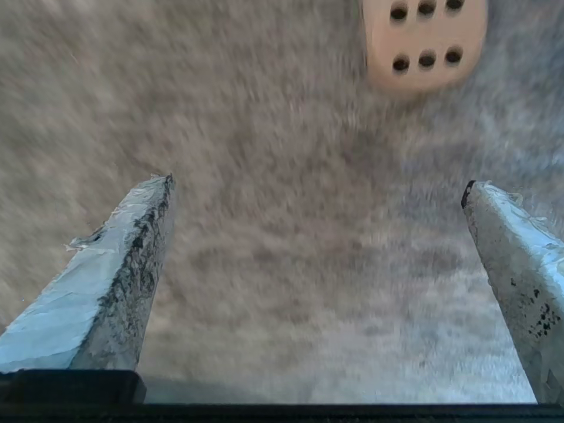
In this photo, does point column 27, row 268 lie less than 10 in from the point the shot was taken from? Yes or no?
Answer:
No
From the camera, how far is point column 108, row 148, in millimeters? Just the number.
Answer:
274
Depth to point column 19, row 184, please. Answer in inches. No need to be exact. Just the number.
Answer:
12
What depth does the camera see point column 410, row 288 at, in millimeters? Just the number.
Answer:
303
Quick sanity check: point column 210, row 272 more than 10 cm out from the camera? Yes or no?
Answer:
Yes
